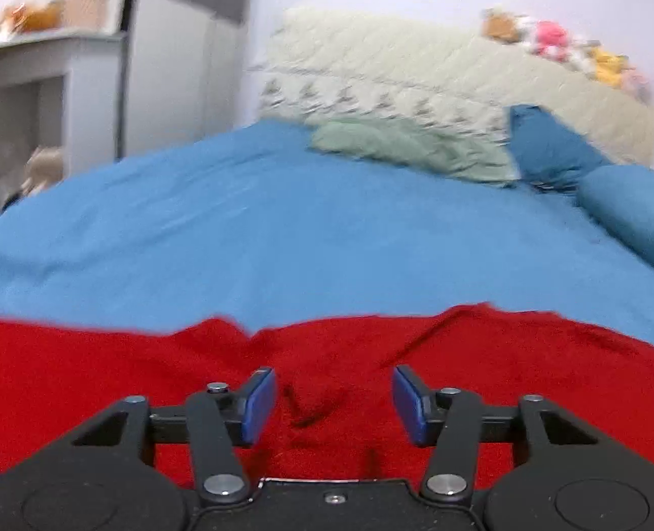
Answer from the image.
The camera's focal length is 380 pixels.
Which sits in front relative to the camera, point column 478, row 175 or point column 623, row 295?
point column 623, row 295

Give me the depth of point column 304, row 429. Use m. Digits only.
0.193

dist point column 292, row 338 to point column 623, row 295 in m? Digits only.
0.520

